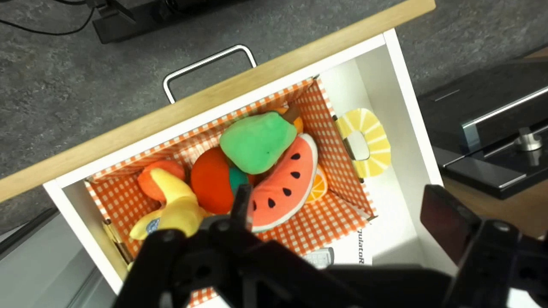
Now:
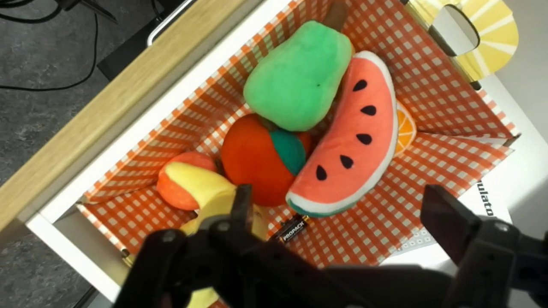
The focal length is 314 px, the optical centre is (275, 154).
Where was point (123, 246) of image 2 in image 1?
[108, 217]
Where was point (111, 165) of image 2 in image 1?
[117, 162]
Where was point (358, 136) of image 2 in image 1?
[283, 189]
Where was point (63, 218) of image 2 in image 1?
[69, 186]
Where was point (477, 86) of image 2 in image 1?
[361, 181]
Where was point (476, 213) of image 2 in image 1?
[352, 253]
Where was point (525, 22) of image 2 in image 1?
[407, 146]
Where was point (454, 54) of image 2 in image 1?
[353, 158]
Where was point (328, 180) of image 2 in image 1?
[257, 211]
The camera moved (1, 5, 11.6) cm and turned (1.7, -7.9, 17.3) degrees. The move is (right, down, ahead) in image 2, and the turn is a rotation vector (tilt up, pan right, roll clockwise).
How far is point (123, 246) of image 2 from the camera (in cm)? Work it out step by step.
Match in image 1: (108, 217)
Lens distortion: small
Corrected for the turn = (108, 217) rotated by (-1.7, 7.9, -17.3) degrees = (184, 261)
Shift in x = 184 − 123 = 61 px
Pixels from centre = 184 − 275 = -91 px
Depth = (focal length × move right − pixels from centre × move ahead) ÷ shift = (314 × 1 − (-91) × 11.6) ÷ 61 = (314 − (-1055.6)) ÷ 61 = 1369.6 ÷ 61 = 22.5 cm
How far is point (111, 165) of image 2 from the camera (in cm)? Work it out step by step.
Match in image 1: (117, 162)
Lens distortion: small
Corrected for the turn = (117, 162) rotated by (-1.7, 7.9, -17.3) degrees = (177, 208)
Shift in x = 177 − 111 = 66 px
Pixels from centre = 177 − 275 = -98 px
Depth = (focal length × move right − pixels from centre × move ahead) ÷ shift = (314 × 1 − (-98) × 11.6) ÷ 66 = (314 − (-1136.8)) ÷ 66 = 1450.8 ÷ 66 = 22.0 cm
